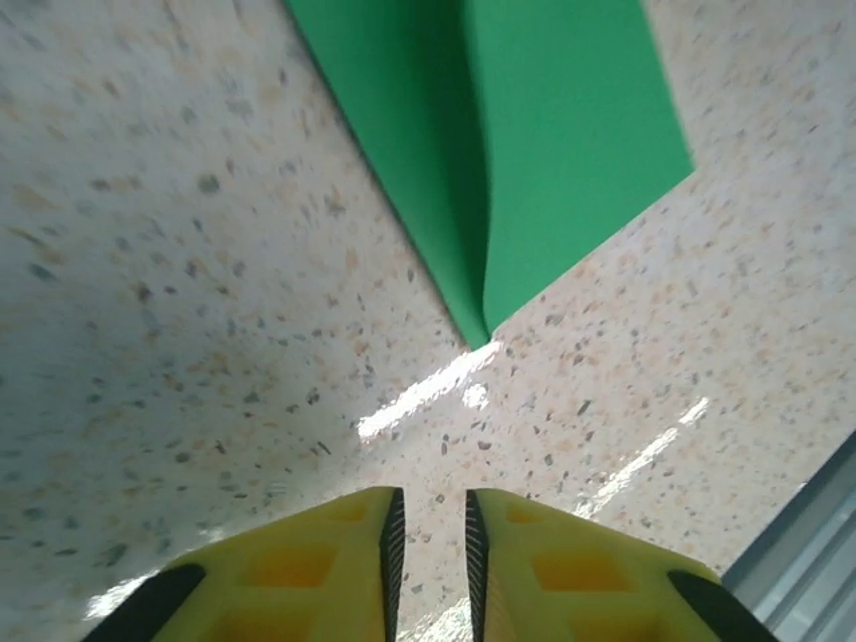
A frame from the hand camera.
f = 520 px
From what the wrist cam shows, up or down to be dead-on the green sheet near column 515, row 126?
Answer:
up
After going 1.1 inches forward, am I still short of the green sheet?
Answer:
yes
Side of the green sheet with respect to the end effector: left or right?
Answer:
right
